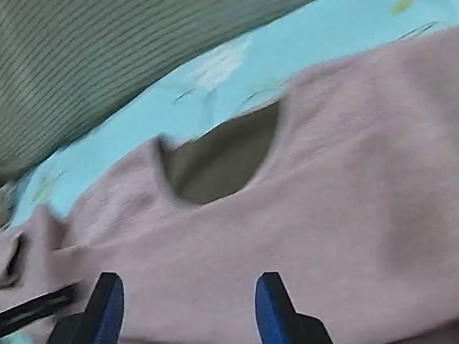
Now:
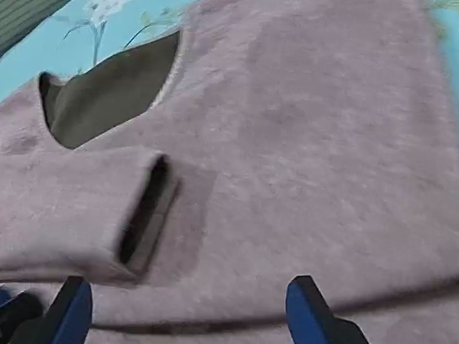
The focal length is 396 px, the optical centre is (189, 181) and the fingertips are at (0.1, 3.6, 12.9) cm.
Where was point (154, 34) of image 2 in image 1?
[261, 101]
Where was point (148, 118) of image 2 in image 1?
[262, 179]
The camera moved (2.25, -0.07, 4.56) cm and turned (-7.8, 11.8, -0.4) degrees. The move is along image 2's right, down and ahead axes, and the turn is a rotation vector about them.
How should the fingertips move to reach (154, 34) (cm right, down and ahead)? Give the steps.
Same point in image 1: (261, 101)
Lens distortion: too large to triangulate
Depth ≈ 31.5 cm
Right of the camera ≈ -2.9 cm
Down from the camera ≈ -12.3 cm
Offset = (right, down, depth) - fingertips = (-2.9, -12.3, 31.5) - (0.1, 3.6, 12.9) = (-3.0, -15.9, 18.6) cm
Between the fingers? no
